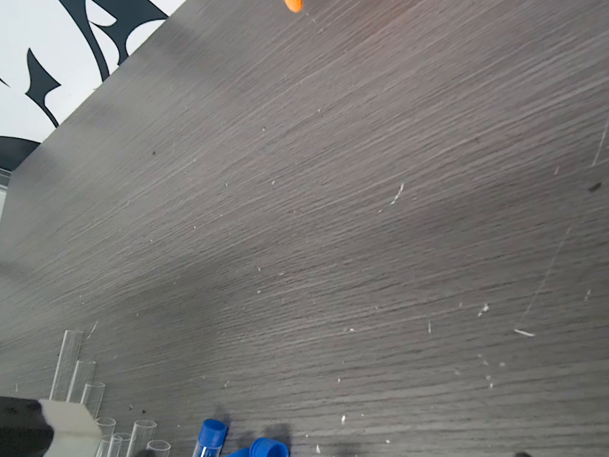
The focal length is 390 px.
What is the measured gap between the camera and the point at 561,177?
156mm

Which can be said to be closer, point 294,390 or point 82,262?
point 294,390

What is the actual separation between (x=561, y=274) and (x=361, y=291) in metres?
0.10

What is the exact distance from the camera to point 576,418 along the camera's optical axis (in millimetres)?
130

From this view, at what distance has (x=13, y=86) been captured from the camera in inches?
25.35

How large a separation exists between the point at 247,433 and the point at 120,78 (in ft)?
1.69

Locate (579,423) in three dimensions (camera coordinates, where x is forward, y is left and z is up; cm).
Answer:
(12.9, -10.0, -6.6)

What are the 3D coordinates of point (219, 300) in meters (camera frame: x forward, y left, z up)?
(0.294, 0.061, -0.050)

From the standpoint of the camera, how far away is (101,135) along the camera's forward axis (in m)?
0.57

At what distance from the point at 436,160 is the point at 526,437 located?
0.414 feet

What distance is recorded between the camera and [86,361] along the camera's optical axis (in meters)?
0.41

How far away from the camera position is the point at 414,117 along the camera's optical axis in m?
0.22

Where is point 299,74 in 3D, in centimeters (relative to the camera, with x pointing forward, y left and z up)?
(30.2, 0.2, 10.8)

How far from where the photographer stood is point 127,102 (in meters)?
0.54

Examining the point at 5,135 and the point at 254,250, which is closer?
the point at 254,250

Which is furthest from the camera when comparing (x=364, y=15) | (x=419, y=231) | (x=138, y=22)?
(x=138, y=22)

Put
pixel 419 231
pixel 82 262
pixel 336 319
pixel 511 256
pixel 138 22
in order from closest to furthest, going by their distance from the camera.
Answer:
pixel 511 256
pixel 419 231
pixel 336 319
pixel 82 262
pixel 138 22

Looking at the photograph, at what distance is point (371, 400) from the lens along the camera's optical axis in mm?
189

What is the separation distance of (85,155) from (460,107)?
551 millimetres

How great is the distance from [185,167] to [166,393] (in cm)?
18.8

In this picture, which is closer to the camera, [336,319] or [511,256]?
[511,256]

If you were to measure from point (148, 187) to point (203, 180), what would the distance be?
10.2 cm

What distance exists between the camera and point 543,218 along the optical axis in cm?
15.6
